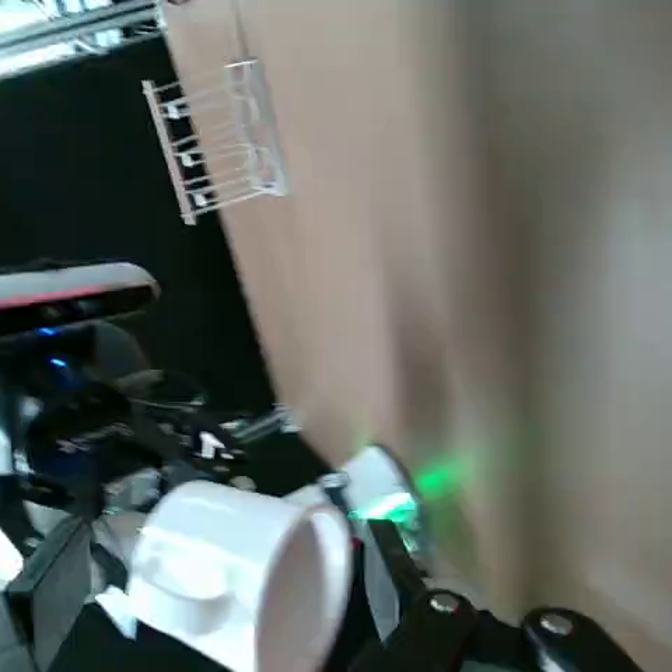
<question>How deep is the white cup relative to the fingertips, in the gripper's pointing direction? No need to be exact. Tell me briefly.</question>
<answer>1 cm along the approach axis.</answer>
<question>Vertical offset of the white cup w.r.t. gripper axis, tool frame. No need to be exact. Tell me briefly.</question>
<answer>Around 2 cm down, I think.</answer>
